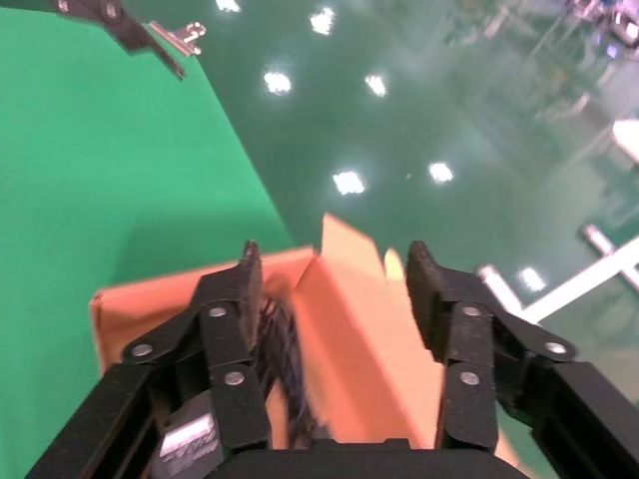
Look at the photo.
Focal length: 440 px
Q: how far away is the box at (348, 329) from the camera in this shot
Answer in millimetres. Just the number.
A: 348
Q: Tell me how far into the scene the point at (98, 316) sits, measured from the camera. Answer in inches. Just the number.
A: 10.7
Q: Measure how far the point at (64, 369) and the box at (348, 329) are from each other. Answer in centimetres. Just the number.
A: 20.5
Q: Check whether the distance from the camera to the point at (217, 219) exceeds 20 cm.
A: yes
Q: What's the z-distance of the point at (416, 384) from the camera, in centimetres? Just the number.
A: 35.8
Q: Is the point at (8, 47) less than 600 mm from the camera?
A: yes
